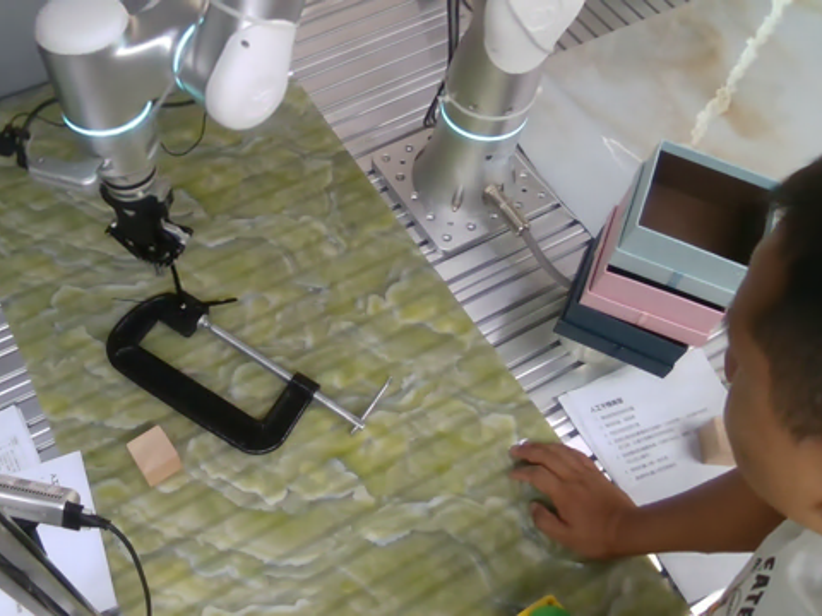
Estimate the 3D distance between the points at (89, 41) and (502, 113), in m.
0.566
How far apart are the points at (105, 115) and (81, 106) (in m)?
0.026
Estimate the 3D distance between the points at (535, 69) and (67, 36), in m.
0.587
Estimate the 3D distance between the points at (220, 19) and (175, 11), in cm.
6.8
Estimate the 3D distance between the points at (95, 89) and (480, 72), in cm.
49.7
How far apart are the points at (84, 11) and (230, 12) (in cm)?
14.0
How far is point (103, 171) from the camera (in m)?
0.940
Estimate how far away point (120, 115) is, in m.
0.870
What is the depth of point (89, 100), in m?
0.842
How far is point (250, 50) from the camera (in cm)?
78.3
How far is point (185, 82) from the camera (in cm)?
83.7
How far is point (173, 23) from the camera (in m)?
0.817
